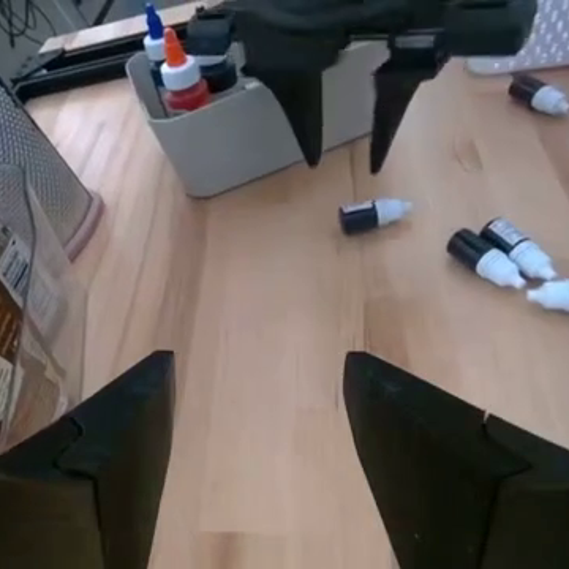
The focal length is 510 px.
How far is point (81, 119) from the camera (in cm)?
57.3
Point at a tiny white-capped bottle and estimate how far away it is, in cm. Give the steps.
Location: (501, 234)
Endpoints: (488, 222), (552, 278)
Span in the image = sqrt((552 - 488)^2 + (278 - 222)^2) = 85 px
Real span: about 4.8 cm
Distance = focal length * real span / span in the image = 510 * 4.8 / 85 = 28.8 cm
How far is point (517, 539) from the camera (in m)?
0.054
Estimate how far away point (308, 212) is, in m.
0.379
